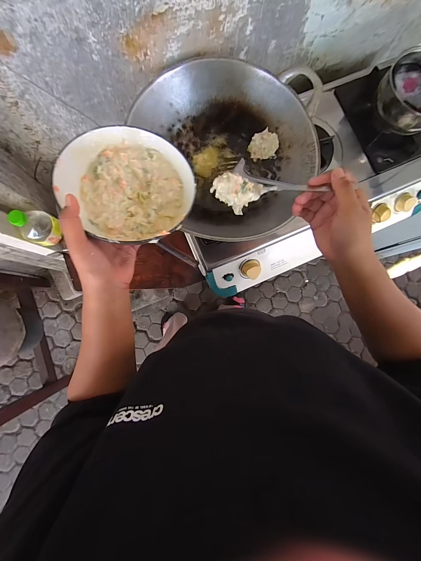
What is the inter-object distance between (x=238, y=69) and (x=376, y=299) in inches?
20.25

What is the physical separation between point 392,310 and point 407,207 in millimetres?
546

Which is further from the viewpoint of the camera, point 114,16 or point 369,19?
point 369,19

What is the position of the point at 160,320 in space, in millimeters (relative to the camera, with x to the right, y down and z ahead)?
(-310, 248, 1451)

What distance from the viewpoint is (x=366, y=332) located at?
1.186ft

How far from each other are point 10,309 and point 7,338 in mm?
117

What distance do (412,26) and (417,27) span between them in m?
0.029

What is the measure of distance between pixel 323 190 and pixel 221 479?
0.429 m

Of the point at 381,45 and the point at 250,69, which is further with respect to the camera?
the point at 381,45

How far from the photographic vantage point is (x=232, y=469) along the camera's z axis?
13.51 inches

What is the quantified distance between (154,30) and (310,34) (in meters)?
0.374

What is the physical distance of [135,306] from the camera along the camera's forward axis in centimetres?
143.6

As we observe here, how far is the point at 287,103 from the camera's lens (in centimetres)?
48.8

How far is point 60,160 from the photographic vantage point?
0.958 ft

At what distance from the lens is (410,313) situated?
1.072ft

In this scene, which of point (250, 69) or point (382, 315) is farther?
point (250, 69)

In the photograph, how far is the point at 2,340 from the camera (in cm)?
93.8

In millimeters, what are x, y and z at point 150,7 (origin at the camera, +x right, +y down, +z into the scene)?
(-99, -449, 385)

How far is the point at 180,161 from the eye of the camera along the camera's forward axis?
0.334 m

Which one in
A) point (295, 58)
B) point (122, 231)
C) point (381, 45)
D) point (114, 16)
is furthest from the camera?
point (381, 45)

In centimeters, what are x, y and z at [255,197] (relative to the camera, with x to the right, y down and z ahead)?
(6.0, -11.2, 31.5)

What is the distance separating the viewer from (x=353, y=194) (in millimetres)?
285

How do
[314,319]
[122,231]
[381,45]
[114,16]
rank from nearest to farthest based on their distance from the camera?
[122,231]
[114,16]
[381,45]
[314,319]
